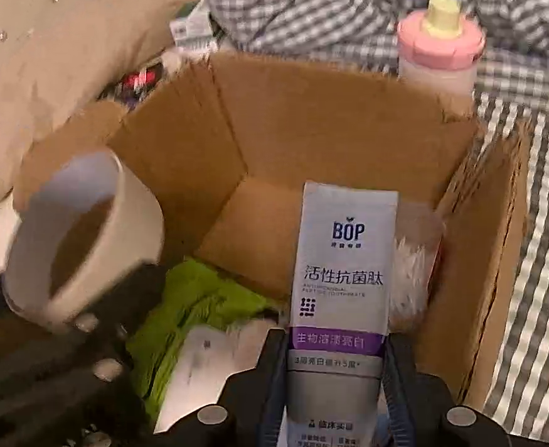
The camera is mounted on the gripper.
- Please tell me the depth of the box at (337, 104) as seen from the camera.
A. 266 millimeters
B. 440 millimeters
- A. 266 millimeters
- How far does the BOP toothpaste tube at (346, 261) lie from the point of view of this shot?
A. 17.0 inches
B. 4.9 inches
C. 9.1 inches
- B. 4.9 inches
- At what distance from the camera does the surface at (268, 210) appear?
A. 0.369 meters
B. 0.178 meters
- A. 0.369 meters
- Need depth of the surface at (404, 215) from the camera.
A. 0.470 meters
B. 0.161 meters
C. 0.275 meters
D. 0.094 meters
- C. 0.275 meters
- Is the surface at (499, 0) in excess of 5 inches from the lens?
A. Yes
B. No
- A. Yes
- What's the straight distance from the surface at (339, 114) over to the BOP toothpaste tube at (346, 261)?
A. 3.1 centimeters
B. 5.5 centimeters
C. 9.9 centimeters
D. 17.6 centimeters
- D. 17.6 centimeters
